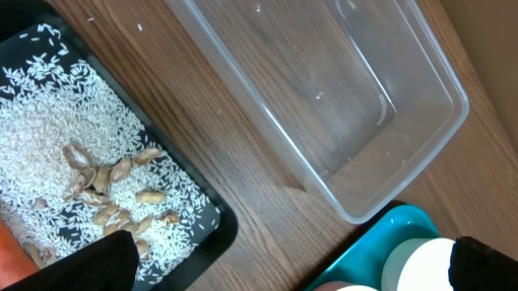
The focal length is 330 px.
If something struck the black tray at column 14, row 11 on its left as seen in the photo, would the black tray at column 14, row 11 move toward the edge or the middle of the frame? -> The middle
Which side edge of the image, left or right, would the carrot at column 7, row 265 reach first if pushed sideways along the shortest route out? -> Left
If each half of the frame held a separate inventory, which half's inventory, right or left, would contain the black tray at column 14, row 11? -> Left
